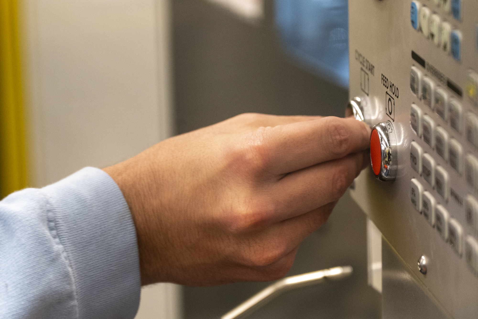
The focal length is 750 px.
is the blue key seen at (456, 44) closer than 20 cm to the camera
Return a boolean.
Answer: false
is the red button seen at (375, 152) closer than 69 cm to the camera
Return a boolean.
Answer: true
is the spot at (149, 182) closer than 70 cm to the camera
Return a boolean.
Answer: true
